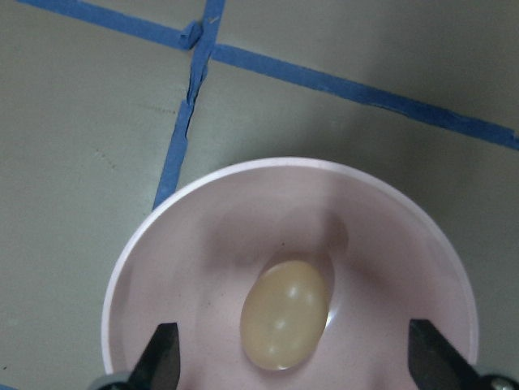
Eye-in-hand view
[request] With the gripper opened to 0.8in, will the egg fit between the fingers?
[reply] nope
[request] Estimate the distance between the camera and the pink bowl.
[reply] 7.8in
